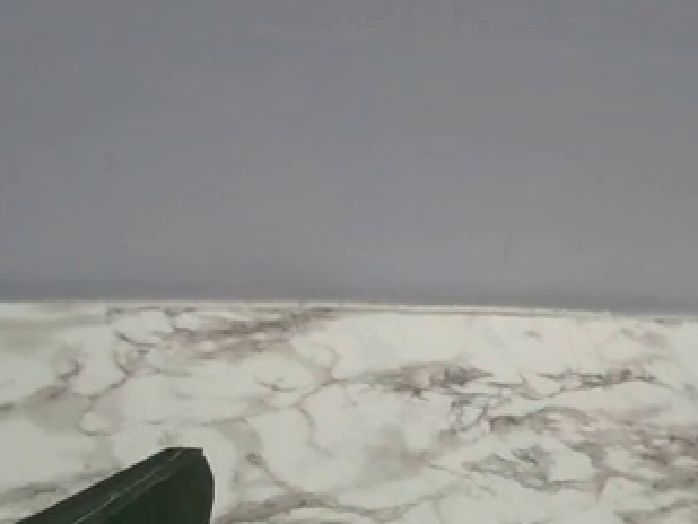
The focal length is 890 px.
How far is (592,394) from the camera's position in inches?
27.45

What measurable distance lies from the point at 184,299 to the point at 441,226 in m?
0.22

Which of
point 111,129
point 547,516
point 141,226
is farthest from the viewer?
point 141,226

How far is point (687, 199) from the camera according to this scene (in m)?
0.72

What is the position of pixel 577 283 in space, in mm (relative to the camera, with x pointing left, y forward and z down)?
(-202, 768, 18)

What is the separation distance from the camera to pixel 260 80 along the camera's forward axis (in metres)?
0.63

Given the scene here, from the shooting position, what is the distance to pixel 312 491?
1.981 ft

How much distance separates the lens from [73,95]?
63.5 centimetres

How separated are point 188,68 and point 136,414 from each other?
0.24 m

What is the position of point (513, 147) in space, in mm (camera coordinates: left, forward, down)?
(-126, 676, -86)

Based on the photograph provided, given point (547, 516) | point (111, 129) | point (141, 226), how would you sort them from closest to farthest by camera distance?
1. point (547, 516)
2. point (111, 129)
3. point (141, 226)

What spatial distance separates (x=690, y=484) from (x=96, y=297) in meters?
0.49

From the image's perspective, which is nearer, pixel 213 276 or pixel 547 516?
pixel 547 516

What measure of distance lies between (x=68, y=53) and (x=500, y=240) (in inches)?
13.43

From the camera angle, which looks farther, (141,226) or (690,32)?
(141,226)

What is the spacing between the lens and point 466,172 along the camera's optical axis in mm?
689

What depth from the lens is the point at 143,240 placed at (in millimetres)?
713

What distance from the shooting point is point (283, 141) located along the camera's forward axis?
2.182 ft

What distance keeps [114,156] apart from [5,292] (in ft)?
0.51

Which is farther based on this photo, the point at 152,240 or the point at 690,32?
the point at 152,240

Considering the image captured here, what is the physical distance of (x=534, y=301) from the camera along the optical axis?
77.9 centimetres

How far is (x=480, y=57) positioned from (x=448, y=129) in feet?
0.20

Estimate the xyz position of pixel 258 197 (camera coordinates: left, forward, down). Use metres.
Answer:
(0.065, 0.694, -0.046)
